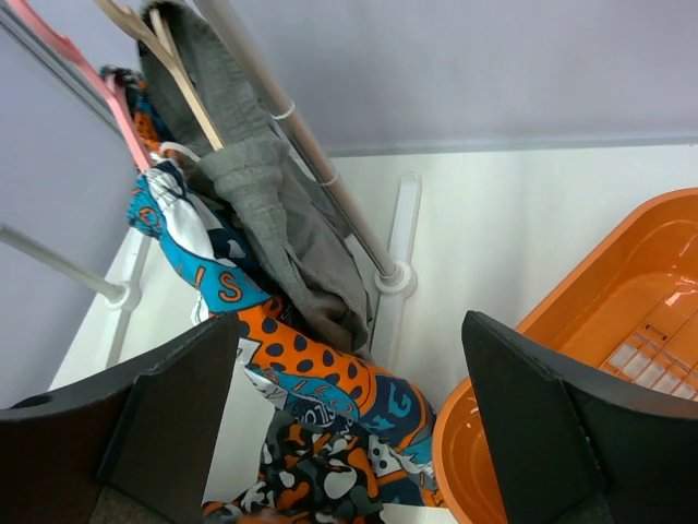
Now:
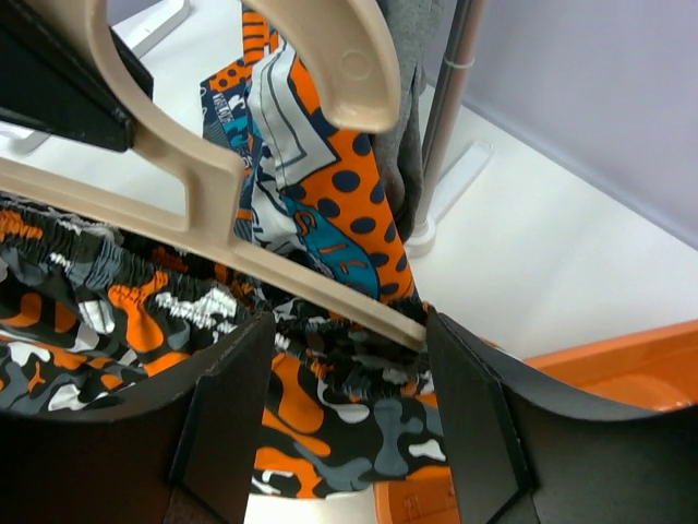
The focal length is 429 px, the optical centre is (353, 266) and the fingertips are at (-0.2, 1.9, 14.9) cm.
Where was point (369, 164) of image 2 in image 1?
[281, 332]
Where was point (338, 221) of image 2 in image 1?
[288, 371]
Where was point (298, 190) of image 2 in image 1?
[253, 365]
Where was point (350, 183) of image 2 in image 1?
[278, 350]
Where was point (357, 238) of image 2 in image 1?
[307, 374]
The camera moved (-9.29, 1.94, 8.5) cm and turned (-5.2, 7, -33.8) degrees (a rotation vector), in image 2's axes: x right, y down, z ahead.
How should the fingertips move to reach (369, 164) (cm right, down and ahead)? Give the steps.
Match in image 1: (281, 332)
Lens distortion: small
Without the rotation = (281, 332) rotated by (5.2, -7, 33.8) degrees = (215, 229)
Disparity in x = 215 - 369 = -154 px
Pixels from centre = 215 - 353 = -138 px
Depth = (focal length × move right - pixels from centre × move ahead) / disparity = (429 × (-9.29) - (-138) × 8.5) / (-154) = (-3985.41 - (-1173)) / (-154) = -2812.41 / (-154) = 18.3 cm
Right of the camera = (x - centre x) × depth / focal length = (369 - 353) × 18.3 / 429 = 0.7 cm
Down from the camera = (y - centre y) × depth / focal length = (164 - 266) × 18.3 / 429 = -4.4 cm
Offset = (right, down, depth) - fingertips = (0.7, -4.4, 18.3) - (-0.2, 1.9, 14.9) = (0.9, -6.3, 3.4) cm
Is that point where the fingertips would close? no
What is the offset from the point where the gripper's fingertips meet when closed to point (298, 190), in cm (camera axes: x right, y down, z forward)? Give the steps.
Match in image 1: (253, 365)
Lens distortion: small
Without the rotation = (253, 365) rotated by (5.2, -7, 33.8) degrees = (171, 241)
Disparity in x = 171 - 298 = -127 px
Pixels from centre = 171 - 353 = -182 px
Depth = (focal length × move right - pixels from centre × move ahead) / disparity = (429 × (-9.29) - (-182) × 8.5) / (-127) = (-3985.41 - (-1547)) / (-127) = -2438.41 / (-127) = 19.2 cm
Right of the camera = (x - centre x) × depth / focal length = (298 - 353) × 19.2 / 429 = -2.5 cm
Down from the camera = (y - centre y) × depth / focal length = (190 - 266) × 19.2 / 429 = -3.4 cm
Offset = (right, down, depth) - fingertips = (-2.5, -3.4, 19.2) - (-0.2, 1.9, 14.9) = (-2.3, -5.3, 4.3) cm
Is that point where the fingertips would close? no
